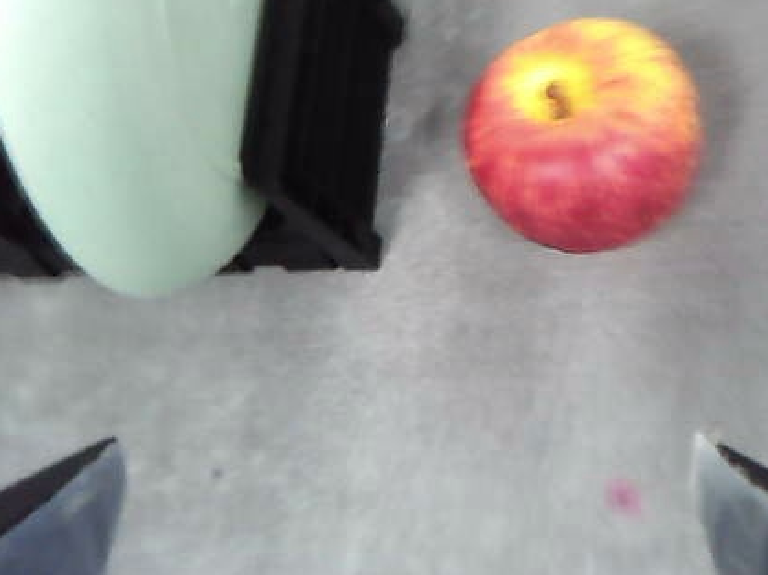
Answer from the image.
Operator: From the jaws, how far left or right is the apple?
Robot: 4.9 cm to the right
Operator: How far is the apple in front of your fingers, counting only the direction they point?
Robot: 13.4 cm
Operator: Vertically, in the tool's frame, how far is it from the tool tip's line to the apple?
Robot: 2.8 cm up
